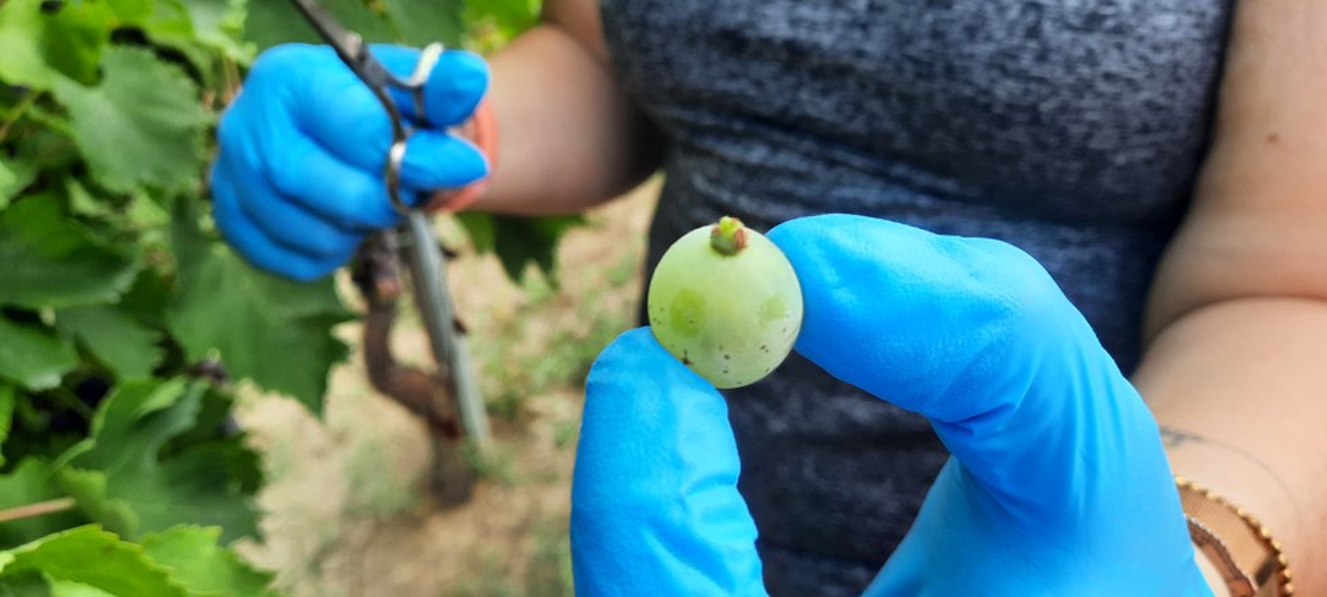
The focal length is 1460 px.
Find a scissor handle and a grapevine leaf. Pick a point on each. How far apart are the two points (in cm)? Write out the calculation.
Scissor handle: pixel (400, 124), depth ≈ 48.4 cm
Grapevine leaf: pixel (254, 318), depth ≈ 51.4 cm
Gap in the image plane ≈ 8.6 cm
Depth gap = 51.4 - 48.4 = 3.0 cm
Distance = sqrt(gap in the image plane^2 + depth gap^2) = sqrt(8.6^2 + 3.0^2) = 9.1 cm
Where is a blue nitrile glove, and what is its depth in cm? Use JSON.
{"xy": [333, 154], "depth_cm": 49.2}
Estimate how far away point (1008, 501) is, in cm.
35.1
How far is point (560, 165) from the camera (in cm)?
57.6
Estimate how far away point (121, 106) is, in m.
0.437
